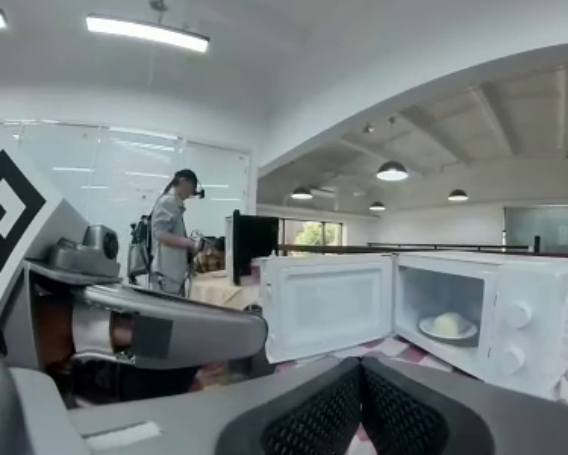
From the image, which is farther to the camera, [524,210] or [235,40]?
[524,210]

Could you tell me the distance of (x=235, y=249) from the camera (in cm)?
151.5

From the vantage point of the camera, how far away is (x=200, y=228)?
3228 millimetres

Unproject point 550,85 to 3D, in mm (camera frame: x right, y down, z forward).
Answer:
(3679, -2319, 1588)

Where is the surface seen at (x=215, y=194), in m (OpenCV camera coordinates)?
(-0.951, -0.446, 3.312)

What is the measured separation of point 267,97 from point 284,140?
1050 mm

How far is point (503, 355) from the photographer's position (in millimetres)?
217

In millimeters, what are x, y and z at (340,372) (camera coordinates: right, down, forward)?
(20, 62, 85)

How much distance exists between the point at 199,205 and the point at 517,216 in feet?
20.854

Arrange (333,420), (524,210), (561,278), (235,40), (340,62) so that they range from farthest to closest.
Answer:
(524,210)
(235,40)
(340,62)
(561,278)
(333,420)

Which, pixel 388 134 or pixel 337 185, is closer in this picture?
pixel 388 134

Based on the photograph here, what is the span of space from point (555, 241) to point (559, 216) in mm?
611

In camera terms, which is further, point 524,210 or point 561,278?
point 524,210

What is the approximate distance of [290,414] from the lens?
6.3cm

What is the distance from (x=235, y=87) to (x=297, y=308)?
3670 millimetres

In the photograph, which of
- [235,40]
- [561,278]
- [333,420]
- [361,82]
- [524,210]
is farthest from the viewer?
[524,210]

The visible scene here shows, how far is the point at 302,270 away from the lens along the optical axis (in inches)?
21.02

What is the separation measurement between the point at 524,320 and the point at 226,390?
0.381 meters

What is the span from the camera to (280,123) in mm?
3153

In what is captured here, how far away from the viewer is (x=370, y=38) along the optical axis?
175.4cm

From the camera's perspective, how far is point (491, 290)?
28.3 centimetres

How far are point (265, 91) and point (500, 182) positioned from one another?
533.4cm

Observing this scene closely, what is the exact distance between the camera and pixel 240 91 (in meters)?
3.338
